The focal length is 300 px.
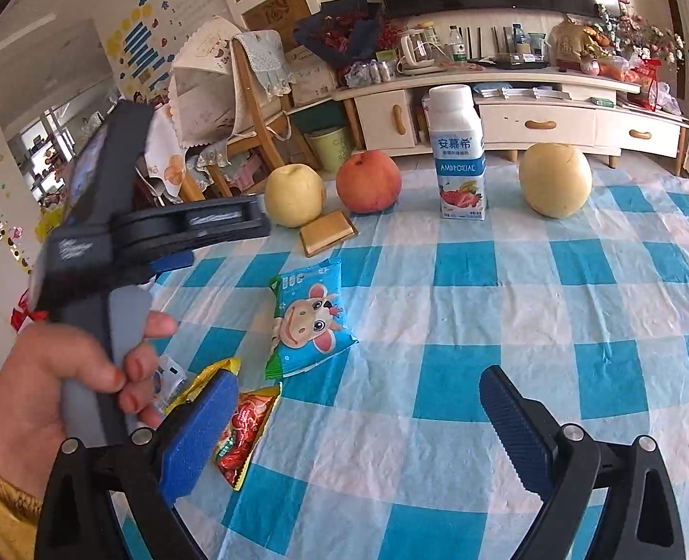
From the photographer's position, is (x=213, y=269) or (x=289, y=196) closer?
(x=289, y=196)

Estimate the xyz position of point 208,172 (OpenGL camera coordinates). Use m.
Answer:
(-0.737, 0.580, -1.441)

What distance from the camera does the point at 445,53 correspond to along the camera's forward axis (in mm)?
1071

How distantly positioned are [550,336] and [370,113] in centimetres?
132.8

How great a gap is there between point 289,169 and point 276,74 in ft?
3.952

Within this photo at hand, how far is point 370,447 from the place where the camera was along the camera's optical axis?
166 millimetres

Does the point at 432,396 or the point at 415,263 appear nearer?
the point at 432,396

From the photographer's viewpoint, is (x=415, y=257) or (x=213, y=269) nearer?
(x=415, y=257)

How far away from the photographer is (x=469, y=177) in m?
0.254

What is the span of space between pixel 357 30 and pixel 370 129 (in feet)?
1.646

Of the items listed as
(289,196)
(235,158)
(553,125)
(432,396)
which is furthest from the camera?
(235,158)

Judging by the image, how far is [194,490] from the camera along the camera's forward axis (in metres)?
0.169

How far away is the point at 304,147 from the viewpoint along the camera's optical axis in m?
1.608

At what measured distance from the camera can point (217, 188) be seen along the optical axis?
5.048ft

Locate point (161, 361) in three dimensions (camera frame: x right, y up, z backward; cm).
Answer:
(-18.3, -7.9, -25.2)

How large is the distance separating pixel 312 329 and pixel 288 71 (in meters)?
1.532

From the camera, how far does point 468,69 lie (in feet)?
3.286

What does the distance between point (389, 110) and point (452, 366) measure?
1.301 m

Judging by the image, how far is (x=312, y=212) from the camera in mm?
359

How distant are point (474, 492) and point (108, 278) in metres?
0.211

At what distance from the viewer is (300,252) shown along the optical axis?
33.9 cm

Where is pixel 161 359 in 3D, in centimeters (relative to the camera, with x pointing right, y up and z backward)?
(-18.5, -7.8, -25.6)

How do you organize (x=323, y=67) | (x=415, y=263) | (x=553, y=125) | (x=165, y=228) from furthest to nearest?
1. (x=323, y=67)
2. (x=553, y=125)
3. (x=415, y=263)
4. (x=165, y=228)
